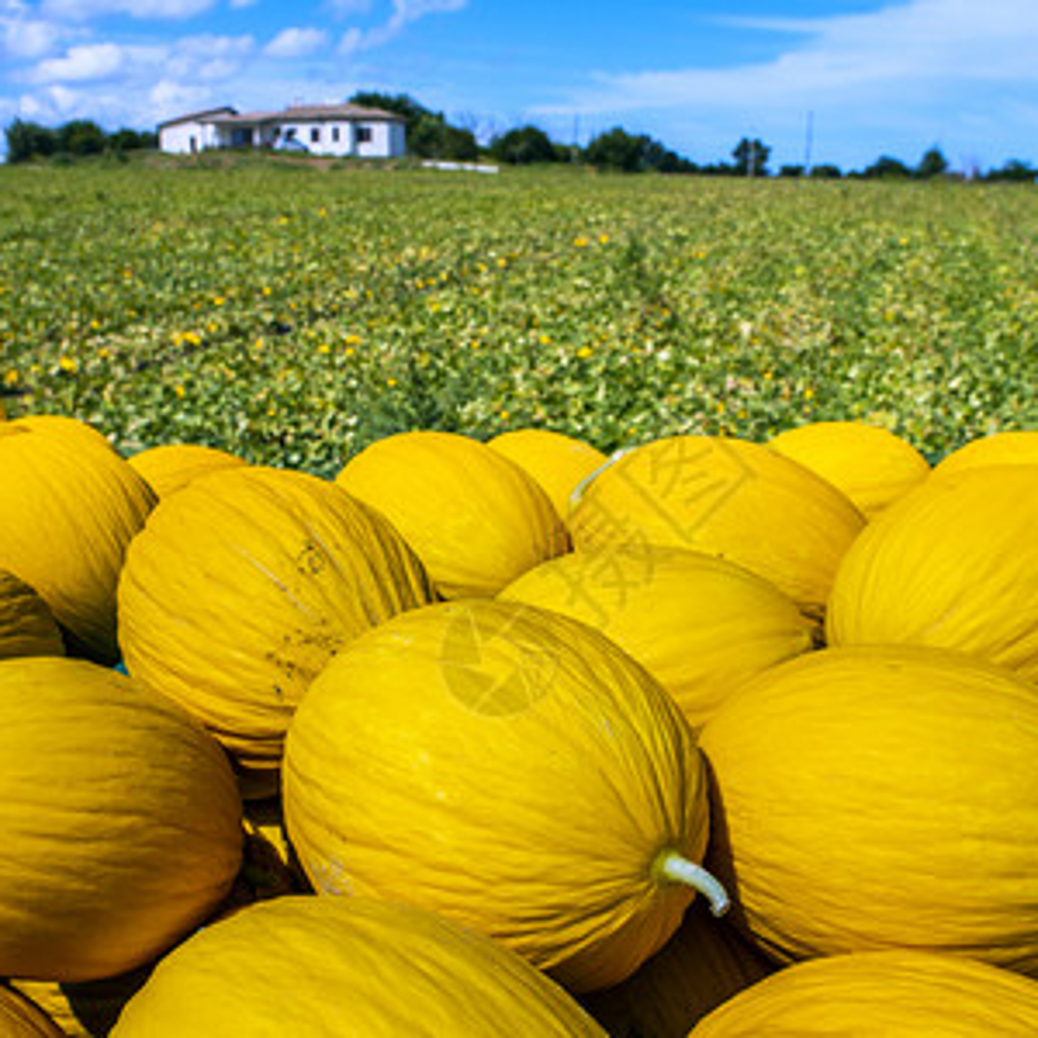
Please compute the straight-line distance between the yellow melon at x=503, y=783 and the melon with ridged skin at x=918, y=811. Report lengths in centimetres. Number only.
20.2
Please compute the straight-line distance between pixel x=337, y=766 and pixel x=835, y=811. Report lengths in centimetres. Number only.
24.4
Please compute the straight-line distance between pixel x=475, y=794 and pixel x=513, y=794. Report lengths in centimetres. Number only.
1.8
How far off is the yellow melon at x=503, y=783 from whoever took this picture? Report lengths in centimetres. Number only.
56.8
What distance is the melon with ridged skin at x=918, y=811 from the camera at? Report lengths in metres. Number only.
0.571
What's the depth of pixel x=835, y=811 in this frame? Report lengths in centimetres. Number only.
57.3
